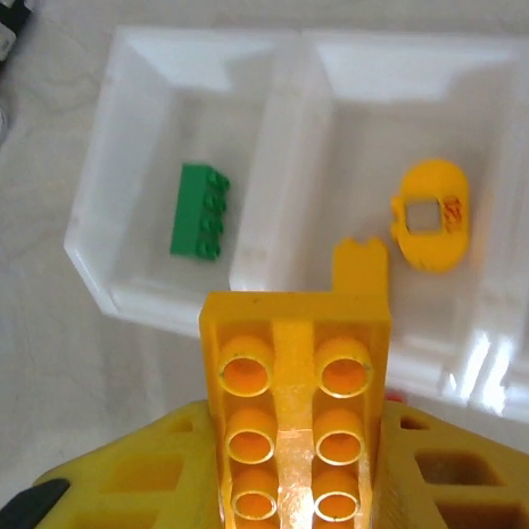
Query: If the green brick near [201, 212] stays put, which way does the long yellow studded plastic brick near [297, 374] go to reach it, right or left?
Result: left
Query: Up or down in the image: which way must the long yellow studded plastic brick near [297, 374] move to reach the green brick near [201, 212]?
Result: up
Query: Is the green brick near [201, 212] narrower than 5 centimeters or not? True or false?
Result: true
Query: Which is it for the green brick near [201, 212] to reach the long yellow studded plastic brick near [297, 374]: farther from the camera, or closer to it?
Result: closer
